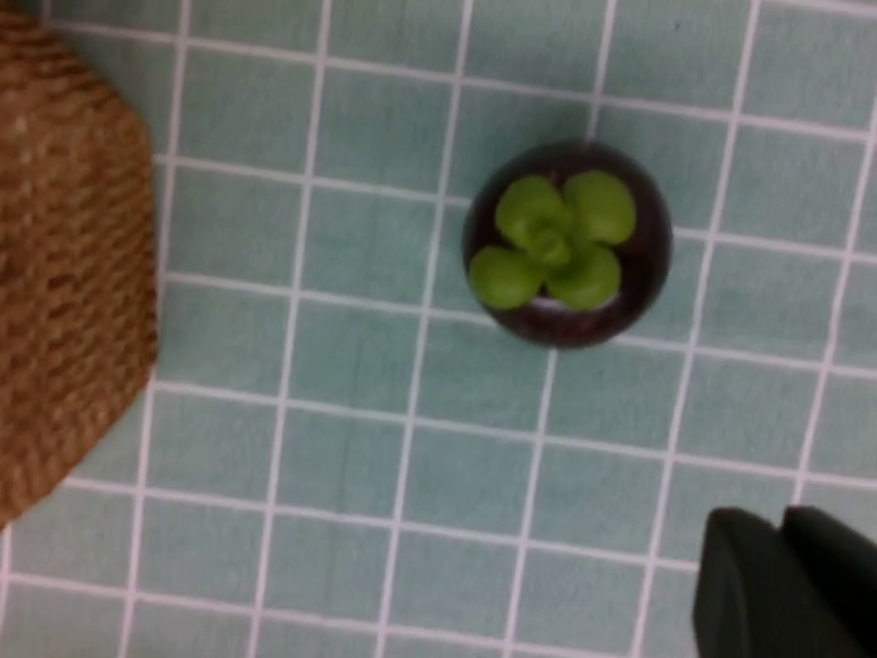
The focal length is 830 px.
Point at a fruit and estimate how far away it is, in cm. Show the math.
Position in the image: (507, 280)
Endpoints: (478, 252), (527, 301)
Size in the image = √((527 − 478)² + (301 − 252)²) = 69 px
Actual size ≈ 2.0 cm
Depth = focal length × actual size ÷ size in the image = 830 × 2.0 ÷ 69 = 24.1 cm
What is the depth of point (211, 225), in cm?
30.2
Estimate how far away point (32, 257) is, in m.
0.21
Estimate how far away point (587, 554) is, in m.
0.32
